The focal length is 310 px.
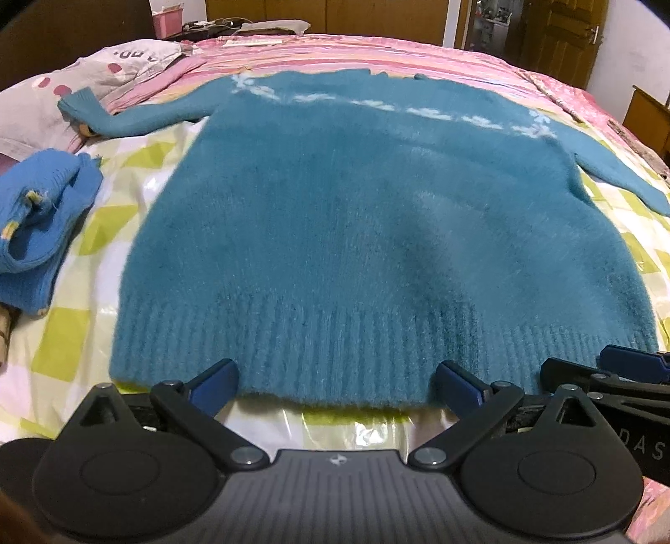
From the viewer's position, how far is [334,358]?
0.530ft

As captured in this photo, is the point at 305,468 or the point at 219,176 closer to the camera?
the point at 305,468

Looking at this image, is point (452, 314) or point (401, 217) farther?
point (401, 217)

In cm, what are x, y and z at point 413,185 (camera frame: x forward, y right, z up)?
(24.6, 6.4, 8.8)

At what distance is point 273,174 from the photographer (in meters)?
0.25

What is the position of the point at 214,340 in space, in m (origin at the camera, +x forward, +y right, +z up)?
(0.164, -0.068, -0.028)

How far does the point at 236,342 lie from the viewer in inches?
6.50

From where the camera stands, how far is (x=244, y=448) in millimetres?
63

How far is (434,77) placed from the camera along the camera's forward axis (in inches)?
20.55

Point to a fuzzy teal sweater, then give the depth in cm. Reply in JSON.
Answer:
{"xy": [356, 218], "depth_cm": 22.2}

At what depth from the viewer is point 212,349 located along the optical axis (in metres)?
0.16

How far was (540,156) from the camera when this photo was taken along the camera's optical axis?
0.989 feet

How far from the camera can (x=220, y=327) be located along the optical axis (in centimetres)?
17.0

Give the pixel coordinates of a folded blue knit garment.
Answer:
[38,226]

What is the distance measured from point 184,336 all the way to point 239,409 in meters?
0.05

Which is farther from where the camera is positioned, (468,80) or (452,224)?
(468,80)

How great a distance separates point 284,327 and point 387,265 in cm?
7.6

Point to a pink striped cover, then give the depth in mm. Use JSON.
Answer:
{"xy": [377, 55], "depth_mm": 647}

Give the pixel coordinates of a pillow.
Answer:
[50, 96]

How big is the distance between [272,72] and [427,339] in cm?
63.8

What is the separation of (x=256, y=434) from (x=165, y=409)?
75mm
